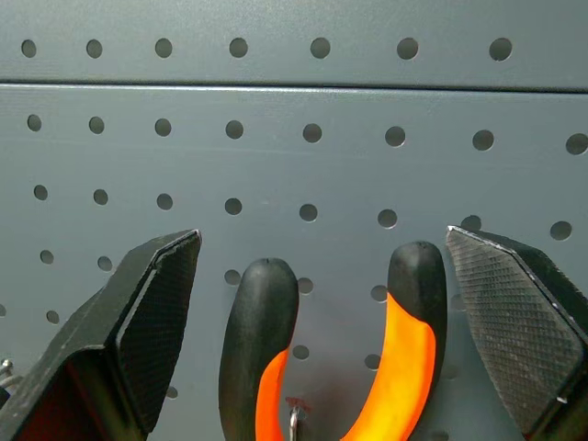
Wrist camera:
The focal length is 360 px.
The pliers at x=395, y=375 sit 10.1cm from the camera.
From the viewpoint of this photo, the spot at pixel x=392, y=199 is 11.8cm away.
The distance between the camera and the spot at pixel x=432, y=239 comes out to 11.8cm.
